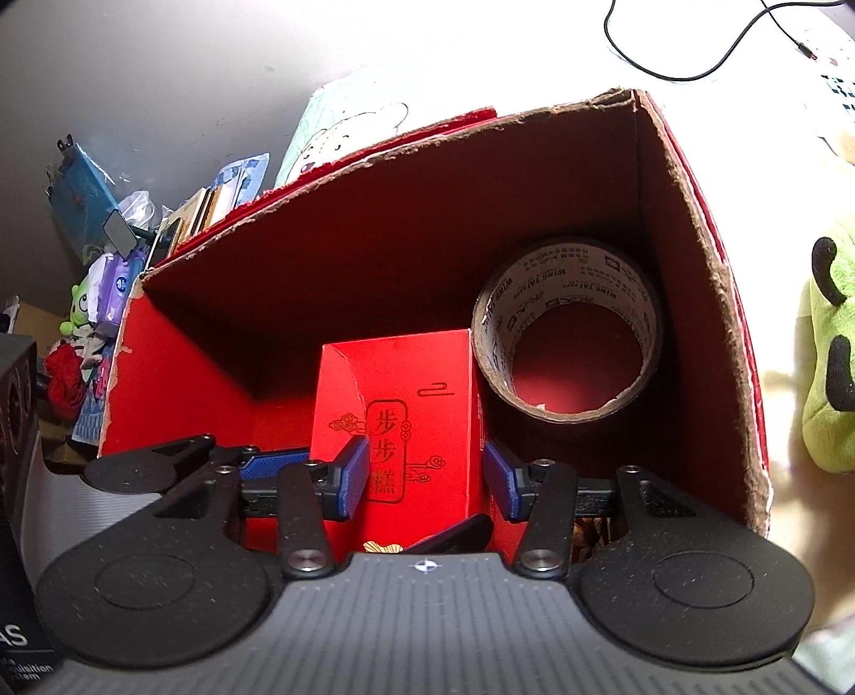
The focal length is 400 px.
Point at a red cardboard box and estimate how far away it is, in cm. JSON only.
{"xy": [405, 392], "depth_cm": 16.9}
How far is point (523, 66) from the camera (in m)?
0.30
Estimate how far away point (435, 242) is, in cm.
17.3
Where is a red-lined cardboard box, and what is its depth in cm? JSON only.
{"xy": [387, 245], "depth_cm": 17.6}
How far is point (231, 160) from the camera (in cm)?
57.2
